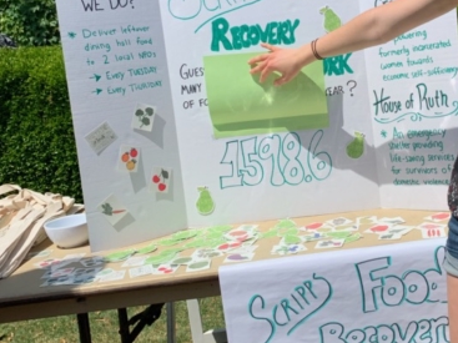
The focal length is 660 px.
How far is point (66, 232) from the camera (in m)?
2.21
